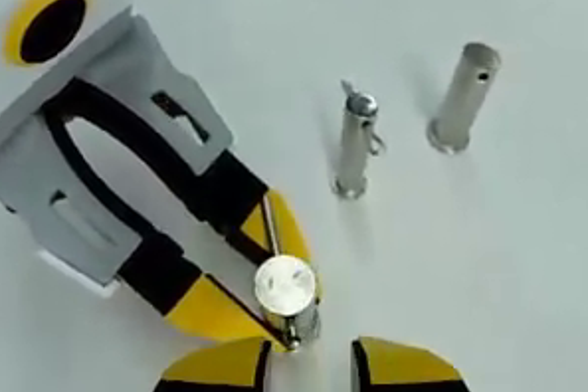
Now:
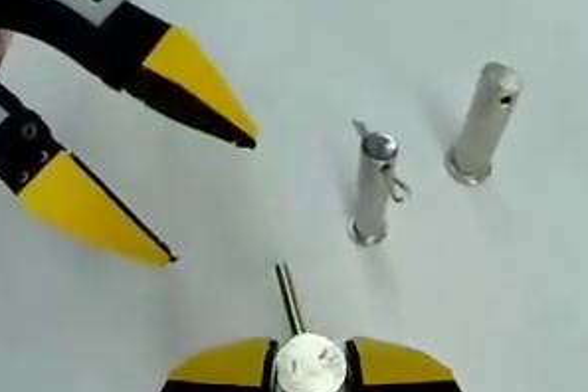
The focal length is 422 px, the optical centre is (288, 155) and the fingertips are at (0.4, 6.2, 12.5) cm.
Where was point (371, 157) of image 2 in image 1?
[353, 114]
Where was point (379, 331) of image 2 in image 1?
[355, 281]
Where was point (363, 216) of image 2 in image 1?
[345, 172]
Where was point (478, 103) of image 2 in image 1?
[459, 78]
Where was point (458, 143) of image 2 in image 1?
[439, 114]
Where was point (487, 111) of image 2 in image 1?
[466, 85]
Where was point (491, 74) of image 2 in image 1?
[474, 52]
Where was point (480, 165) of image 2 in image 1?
[458, 136]
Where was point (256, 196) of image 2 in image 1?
[243, 143]
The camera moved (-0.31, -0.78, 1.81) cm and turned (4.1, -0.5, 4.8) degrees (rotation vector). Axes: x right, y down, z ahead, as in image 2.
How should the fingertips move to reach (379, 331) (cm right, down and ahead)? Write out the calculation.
Match in image 1: (355, 281)
Lens distortion: too large to triangulate
Depth ~ 16.5 cm
Right of the camera ~ 3.9 cm
Down from the camera ~ 7.5 cm
Offset = (right, down, depth) - fingertips = (3.9, 7.5, 16.5) - (0.4, 6.2, 12.5) = (3.5, 1.3, 4.0) cm
Would closing now pinch that exact spot? no
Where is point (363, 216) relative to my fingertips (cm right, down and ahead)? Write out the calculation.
Match in image 1: (345, 172)
Lens distortion: too large to triangulate
Depth ~ 17.4 cm
Right of the camera = (x - centre x) * depth / focal length = (363 - 288) * 17.4 / 422 = 3.1 cm
Down from the camera = (y - centre y) * depth / focal length = (216 - 155) * 17.4 / 422 = 2.5 cm
Offset = (right, down, depth) - fingertips = (3.1, 2.5, 17.4) - (0.4, 6.2, 12.5) = (2.7, -3.7, 4.9) cm
Would closing now pinch that exact spot? no
